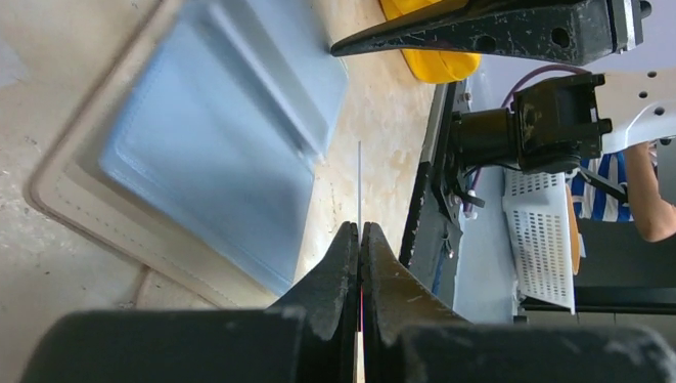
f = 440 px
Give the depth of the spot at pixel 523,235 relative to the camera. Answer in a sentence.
The distance between the lens and the spot at pixel 523,235 is 825 mm.

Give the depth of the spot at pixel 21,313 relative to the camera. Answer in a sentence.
The distance between the lens and the spot at pixel 21,313 is 106 mm.

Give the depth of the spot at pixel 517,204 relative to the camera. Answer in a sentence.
The distance between the lens and the spot at pixel 517,204 is 784 mm.

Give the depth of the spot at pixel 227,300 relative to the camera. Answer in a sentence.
The distance between the lens and the spot at pixel 227,300 is 165 mm.

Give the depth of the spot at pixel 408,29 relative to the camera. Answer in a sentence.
The distance between the lens and the spot at pixel 408,29 is 191 mm.

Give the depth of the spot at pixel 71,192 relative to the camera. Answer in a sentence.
The distance between the lens and the spot at pixel 71,192 is 115 mm.

